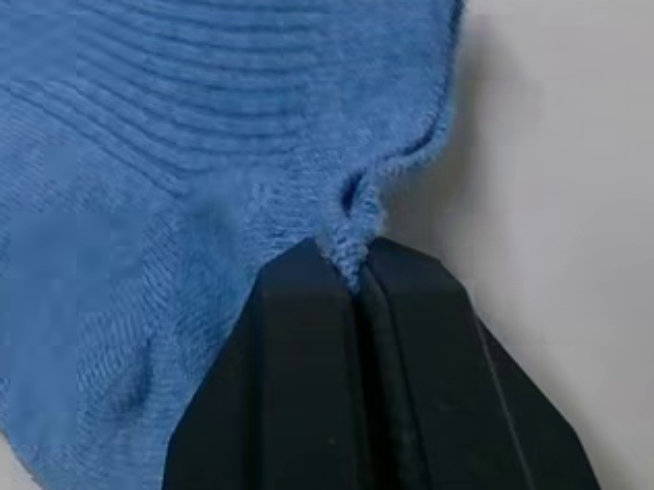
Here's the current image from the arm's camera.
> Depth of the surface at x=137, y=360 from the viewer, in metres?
0.111 m
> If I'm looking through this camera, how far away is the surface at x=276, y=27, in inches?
4.9 in
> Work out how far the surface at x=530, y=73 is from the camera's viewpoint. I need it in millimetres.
119 mm
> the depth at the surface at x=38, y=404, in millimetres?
116 mm
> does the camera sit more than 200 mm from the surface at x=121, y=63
no
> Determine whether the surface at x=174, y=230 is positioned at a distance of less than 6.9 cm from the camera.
no
